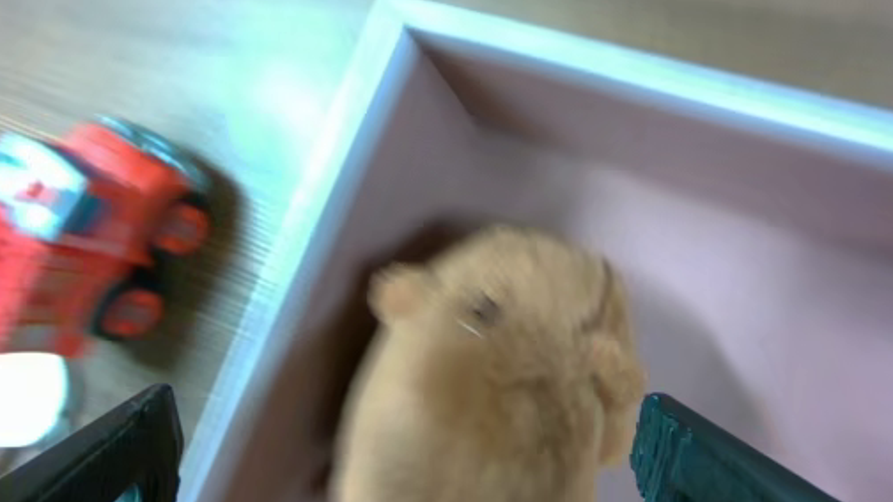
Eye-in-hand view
**Trimming a strip off just one side edge, which side, left or right, would you crop to cut out the orange-red toy vehicle but keep the brown plush?**
left

**Would a person facing the camera see the orange-red toy vehicle to the left of the brown plush?**
no

**Scanning the photo from top to bottom, which of the brown plush or the orange-red toy vehicle would you reach first?**
the orange-red toy vehicle

